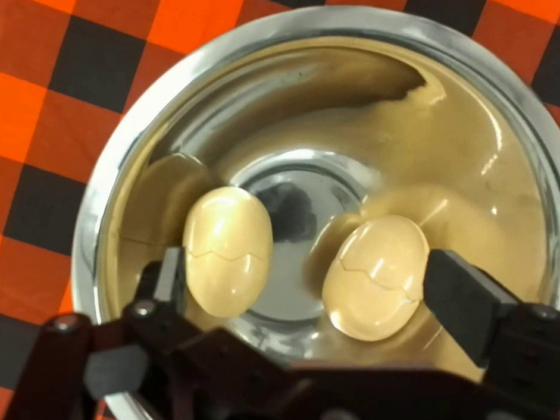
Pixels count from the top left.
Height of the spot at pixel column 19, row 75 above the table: 0.000 m.
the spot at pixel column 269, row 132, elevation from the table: 0.020 m.
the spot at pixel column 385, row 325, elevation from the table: 0.041 m.
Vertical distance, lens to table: 0.238 m.
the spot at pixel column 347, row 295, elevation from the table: 0.036 m.
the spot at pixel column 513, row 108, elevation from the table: 0.071 m.
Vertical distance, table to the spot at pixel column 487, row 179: 0.050 m.
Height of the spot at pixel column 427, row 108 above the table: 0.046 m.
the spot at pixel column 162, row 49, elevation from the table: 0.000 m.
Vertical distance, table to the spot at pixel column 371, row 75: 0.050 m.
